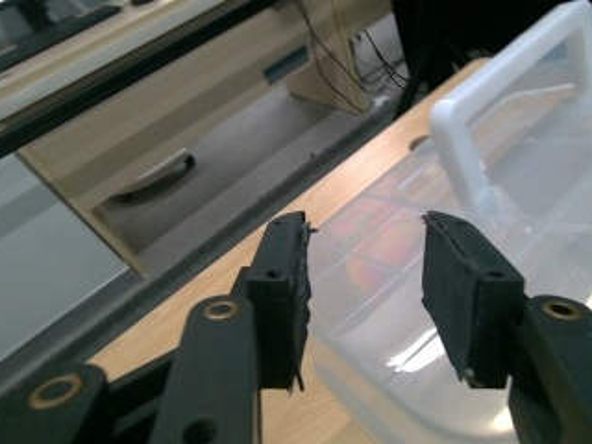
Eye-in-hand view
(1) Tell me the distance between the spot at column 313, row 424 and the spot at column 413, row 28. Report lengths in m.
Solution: 1.447
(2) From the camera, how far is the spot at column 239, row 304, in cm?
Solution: 7.2
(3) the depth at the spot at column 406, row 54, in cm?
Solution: 152.0
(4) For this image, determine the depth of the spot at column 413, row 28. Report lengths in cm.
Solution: 142.2
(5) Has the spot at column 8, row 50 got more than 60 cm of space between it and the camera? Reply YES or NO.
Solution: YES
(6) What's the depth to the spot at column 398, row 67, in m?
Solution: 1.889
